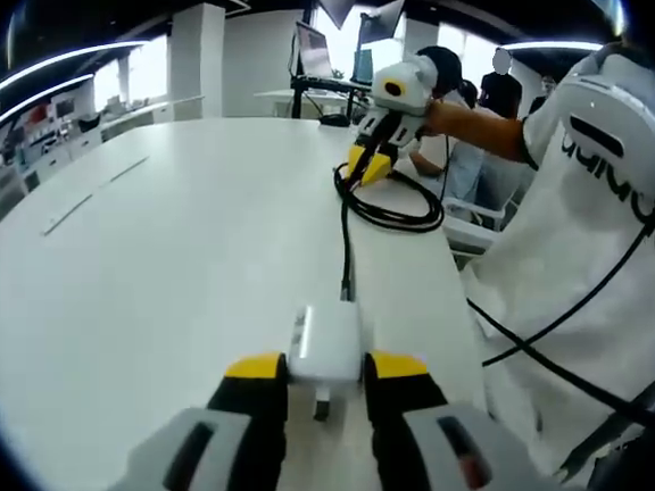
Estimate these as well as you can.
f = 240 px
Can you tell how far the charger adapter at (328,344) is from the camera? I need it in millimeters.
108 millimeters
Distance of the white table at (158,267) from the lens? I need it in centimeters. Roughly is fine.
18 centimeters
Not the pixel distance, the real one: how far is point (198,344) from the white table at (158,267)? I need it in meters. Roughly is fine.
0.09 meters
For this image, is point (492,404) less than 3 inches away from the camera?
no
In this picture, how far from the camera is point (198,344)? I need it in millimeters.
131 millimeters
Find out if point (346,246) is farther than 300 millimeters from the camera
no
